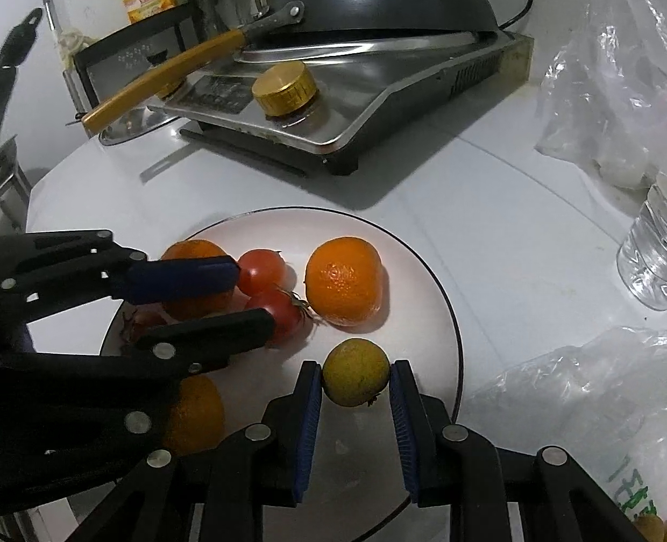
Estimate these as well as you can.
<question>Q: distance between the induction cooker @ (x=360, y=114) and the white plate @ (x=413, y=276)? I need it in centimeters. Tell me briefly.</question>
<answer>The distance from the induction cooker @ (x=360, y=114) to the white plate @ (x=413, y=276) is 9.9 cm.</answer>
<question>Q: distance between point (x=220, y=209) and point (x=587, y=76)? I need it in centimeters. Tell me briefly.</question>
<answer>The distance from point (x=220, y=209) to point (x=587, y=76) is 32.2 cm.</answer>
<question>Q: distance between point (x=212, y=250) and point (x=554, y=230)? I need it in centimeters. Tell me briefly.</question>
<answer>The distance from point (x=212, y=250) to point (x=554, y=230) is 22.0 cm.</answer>
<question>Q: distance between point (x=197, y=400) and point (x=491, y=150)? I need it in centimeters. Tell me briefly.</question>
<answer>The distance from point (x=197, y=400) to point (x=491, y=150) is 29.3 cm.</answer>
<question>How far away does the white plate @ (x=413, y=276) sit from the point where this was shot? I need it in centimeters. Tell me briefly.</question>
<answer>Along the camera's viewing axis, the white plate @ (x=413, y=276) is 15.0 cm out.</answer>
